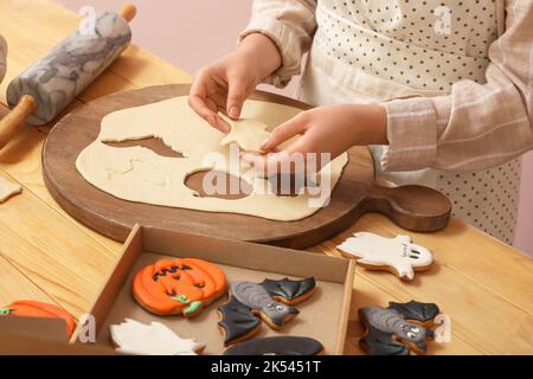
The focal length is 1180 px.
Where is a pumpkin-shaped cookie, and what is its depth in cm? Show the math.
Pixel: (178, 286)
Edges: (133, 290), (225, 281)
Size in pixels = sqrt((225 - 133)**2 + (290 - 281)**2) = 92 px
Physical size ~ 8.3 cm
Depth = focal length * physical size / size in pixels = 1180 * 8.3 / 92 = 106.5 cm
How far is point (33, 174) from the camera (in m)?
1.256
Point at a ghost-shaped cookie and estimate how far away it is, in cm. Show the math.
Pixel: (387, 254)
Edges: (340, 244), (431, 262)
Size in pixels = sqrt((431 - 340)**2 + (262 - 244)**2) = 93 px
Physical size ~ 9.1 cm
Depth = focal length * physical size / size in pixels = 1180 * 9.1 / 93 = 115.5 cm
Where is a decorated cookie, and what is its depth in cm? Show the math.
Pixel: (276, 346)
Edges: (224, 352), (322, 346)
Size in pixels = sqrt((322 - 224)**2 + (352 - 346)**2) = 98 px
Physical size ~ 8.4 cm
Depth = focal length * physical size / size in pixels = 1180 * 8.4 / 98 = 101.1 cm
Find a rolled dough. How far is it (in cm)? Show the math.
Pixel: (197, 158)
Edges: (88, 146), (336, 181)
Size in pixels = sqrt((336 - 88)**2 + (181 - 146)**2) = 250 px
Physical size ~ 26.8 cm
Depth = focal length * physical size / size in pixels = 1180 * 26.8 / 250 = 126.5 cm
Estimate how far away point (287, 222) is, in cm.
117.7
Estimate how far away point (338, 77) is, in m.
1.420
